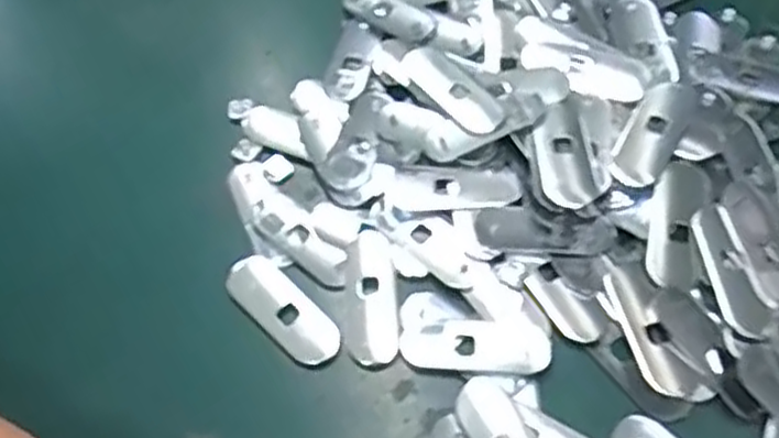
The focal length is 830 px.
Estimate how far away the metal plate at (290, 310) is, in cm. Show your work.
Edges: (235, 263), (331, 359)
Actual span ≈ 4.9 cm
Span in pixels = √((331 - 235)² + (359 - 263)²) = 136 px
Distance from the camera = focal length × actual span / span in pixels = 830 × 4.9 / 136 = 29.9 cm
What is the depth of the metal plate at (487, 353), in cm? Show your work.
Edges: (400, 342), (552, 350)
Actual span ≈ 5.2 cm
Span in pixels = √((552 - 400)² + (350 - 342)²) = 152 px
Distance from the camera = focal length × actual span / span in pixels = 830 × 5.2 / 152 = 28.4 cm
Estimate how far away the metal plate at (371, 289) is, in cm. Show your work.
Edges: (371, 229), (371, 366)
Actual span ≈ 5.0 cm
Span in pixels = 366 - 229 = 137 px
Distance from the camera = focal length × actual span / span in pixels = 830 × 5.0 / 137 = 30.3 cm
